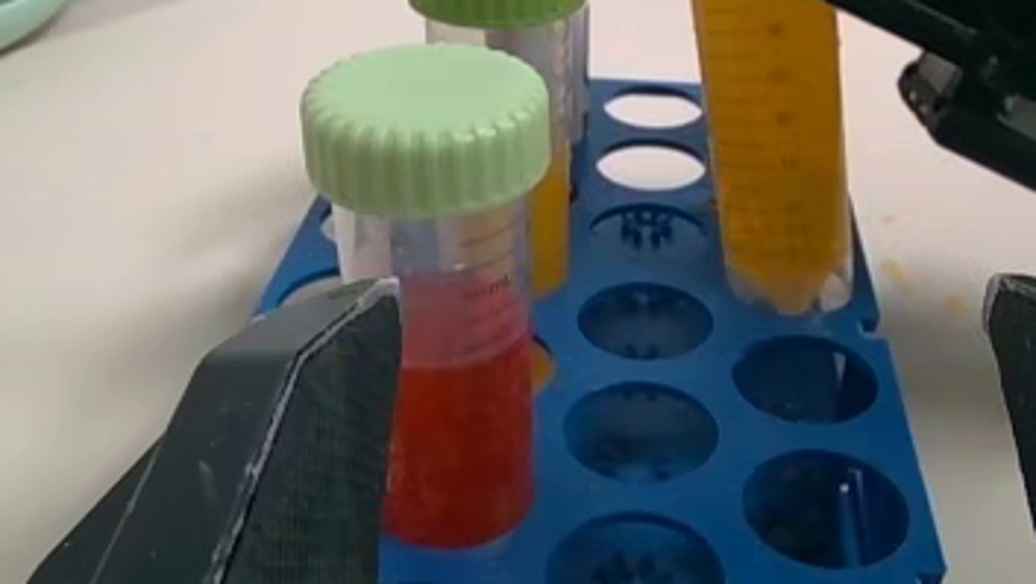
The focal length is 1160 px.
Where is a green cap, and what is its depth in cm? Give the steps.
Location: (418, 133)
Edge pixels: (303, 130), (550, 130)
Size in pixels = 550 − 303 = 247 px
True size ≈ 3.3 cm
Distance from the camera = focal length × true size / size in pixels = 1160 × 3.3 / 247 = 15.5 cm
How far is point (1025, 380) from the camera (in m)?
0.094
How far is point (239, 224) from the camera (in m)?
0.347
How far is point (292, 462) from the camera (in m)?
0.073
